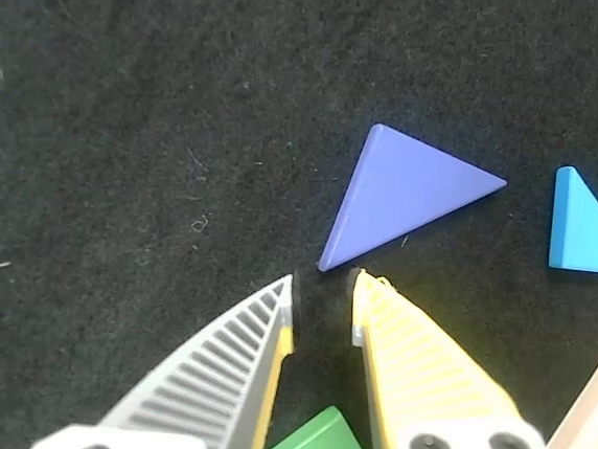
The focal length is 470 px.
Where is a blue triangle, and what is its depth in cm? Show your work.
Pixel: (405, 184)
Edge pixels: (369, 134), (413, 229)
Size in the image = sqrt((413 - 369)^2 + (229 - 134)^2) = 105 px
Physical size: about 3.3 cm
Distance = focal length * physical size / size in the image = 470 * 3.3 / 105 = 14.8 cm
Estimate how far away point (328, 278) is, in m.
0.151
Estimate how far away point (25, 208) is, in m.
0.135
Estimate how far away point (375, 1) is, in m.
0.154
